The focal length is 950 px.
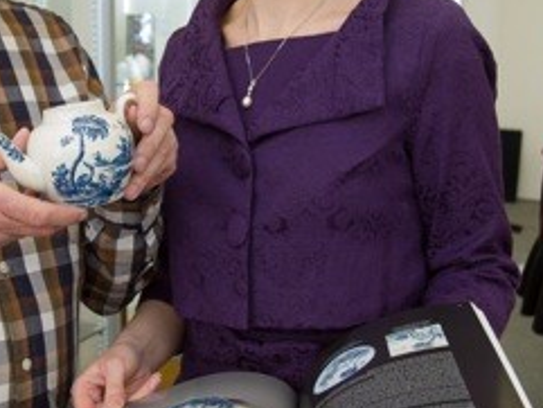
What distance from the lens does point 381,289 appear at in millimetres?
1232

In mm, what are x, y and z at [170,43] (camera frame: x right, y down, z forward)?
(-151, -238, 1401)

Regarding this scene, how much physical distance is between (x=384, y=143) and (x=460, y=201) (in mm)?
122

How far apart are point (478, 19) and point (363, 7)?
22.9ft

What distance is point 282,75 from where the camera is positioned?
4.12ft

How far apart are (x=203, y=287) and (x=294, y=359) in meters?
0.15

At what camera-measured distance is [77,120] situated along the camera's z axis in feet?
3.28

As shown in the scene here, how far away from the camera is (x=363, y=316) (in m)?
1.23

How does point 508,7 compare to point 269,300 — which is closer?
point 269,300

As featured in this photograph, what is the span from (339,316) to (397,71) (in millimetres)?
318

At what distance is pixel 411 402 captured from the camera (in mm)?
909

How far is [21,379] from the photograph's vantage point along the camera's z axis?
1219 millimetres

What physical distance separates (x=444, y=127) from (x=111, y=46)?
1657 millimetres

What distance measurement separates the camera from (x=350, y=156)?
1209 mm

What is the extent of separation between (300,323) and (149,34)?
2.57 metres

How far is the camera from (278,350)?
124 cm

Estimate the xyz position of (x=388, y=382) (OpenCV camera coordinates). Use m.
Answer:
(0.11, 0.17, 0.97)

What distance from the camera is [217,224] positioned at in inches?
49.3

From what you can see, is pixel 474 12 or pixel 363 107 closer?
pixel 363 107

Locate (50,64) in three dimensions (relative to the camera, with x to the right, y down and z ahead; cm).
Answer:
(-32, -20, 134)

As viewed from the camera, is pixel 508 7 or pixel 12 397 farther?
pixel 508 7
